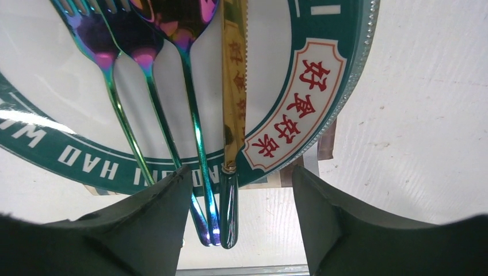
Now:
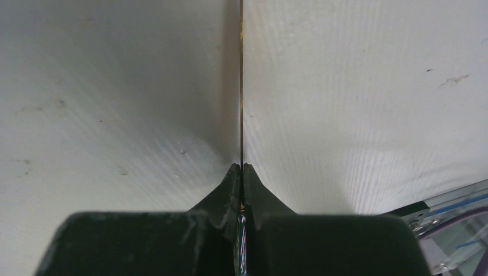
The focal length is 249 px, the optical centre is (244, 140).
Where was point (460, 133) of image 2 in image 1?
out of view
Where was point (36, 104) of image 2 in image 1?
[380, 141]
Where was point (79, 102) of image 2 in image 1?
[397, 145]
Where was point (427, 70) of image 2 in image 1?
out of view
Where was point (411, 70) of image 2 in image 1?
out of view
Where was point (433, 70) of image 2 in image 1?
out of view
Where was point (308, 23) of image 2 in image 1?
out of view
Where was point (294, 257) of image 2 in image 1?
on the gripper
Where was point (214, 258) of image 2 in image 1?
on the gripper
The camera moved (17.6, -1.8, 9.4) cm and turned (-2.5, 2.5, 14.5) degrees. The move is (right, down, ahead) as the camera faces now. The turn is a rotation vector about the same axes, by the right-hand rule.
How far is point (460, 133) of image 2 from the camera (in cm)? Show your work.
In image 1: out of view, so can't triangulate
Depth by eye ≈ 18.8 cm
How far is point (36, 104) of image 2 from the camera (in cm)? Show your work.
In image 1: (380, 141)
Lens distortion: small
Without the rotation = (380, 141) rotated by (2.5, -2.5, -14.5) degrees = (361, 98)
Parallax in x = 361 − 36 = 325 px
Pixels from centre = 361 − 244 = 117 px
Depth = (focal length × move right − pixels from centre × move ahead) ÷ parallax = (249 × 17.6 − 117 × 9.4) ÷ 325 = (4382.4 − 1099.8) ÷ 325 = 3282.6 ÷ 325 = 10.1 cm
